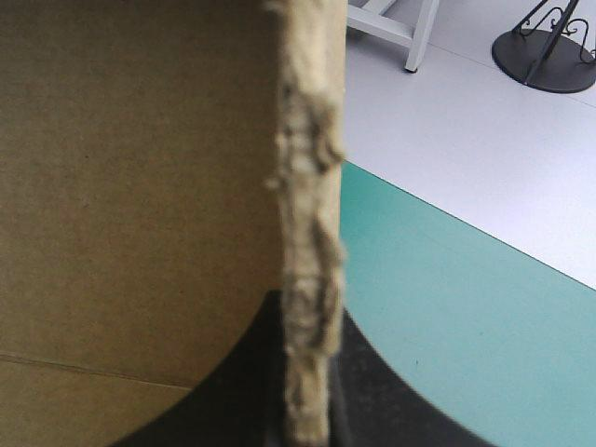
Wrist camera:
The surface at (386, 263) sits 60.1cm from the camera.
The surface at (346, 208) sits 65.5cm from the camera.
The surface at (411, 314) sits 55.7cm from the camera.
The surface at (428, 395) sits 49.9cm from the camera.
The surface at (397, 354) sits 52.6cm from the camera.
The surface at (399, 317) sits 55.5cm from the camera.
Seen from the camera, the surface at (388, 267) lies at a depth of 59.7cm.
